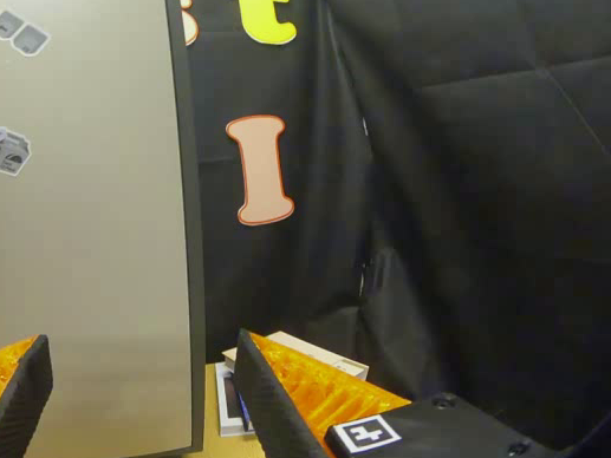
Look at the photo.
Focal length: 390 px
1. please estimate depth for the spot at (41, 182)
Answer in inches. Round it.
10in.
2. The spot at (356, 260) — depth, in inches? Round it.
42in.
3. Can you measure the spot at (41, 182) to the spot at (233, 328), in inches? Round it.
30in.
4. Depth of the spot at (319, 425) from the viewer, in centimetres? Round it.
9cm.
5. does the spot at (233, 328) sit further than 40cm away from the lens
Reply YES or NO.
YES.
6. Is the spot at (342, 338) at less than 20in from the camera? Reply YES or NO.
NO.
